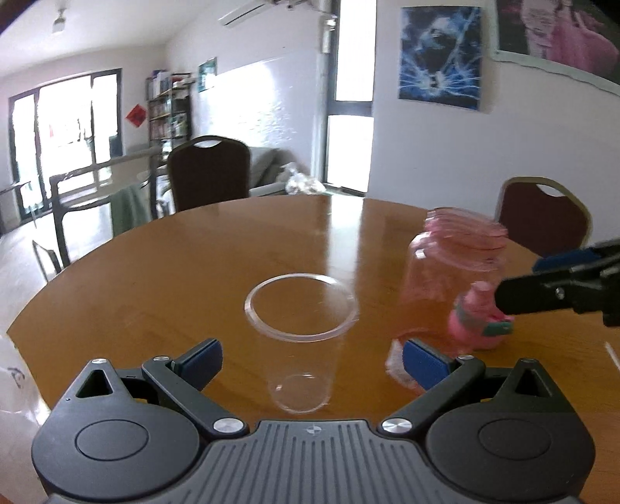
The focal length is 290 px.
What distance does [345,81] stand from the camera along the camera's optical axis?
1818 millimetres

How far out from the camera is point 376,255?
480 millimetres

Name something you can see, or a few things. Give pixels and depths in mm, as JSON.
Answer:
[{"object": "blue poster", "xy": [442, 58], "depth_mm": 1183}]

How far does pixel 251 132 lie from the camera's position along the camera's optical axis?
2.691 meters

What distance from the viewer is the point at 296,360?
17.1 centimetres

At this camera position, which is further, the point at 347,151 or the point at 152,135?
the point at 152,135

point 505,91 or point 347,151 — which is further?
point 347,151

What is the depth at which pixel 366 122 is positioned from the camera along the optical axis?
1.843 meters

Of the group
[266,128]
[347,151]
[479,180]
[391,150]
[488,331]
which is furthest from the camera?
[266,128]

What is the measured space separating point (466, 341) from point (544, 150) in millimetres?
1482

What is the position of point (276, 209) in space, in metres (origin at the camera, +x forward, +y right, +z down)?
(0.665, -0.096, -0.155)

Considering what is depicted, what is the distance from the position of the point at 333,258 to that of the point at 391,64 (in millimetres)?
1684

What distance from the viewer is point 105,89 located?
3.281m

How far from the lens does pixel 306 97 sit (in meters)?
2.048

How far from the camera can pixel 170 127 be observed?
372.4 centimetres

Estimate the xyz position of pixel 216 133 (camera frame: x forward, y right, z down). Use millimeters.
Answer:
(3194, -1277, -1795)

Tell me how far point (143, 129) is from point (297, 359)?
5929 millimetres

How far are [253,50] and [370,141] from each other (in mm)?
1756
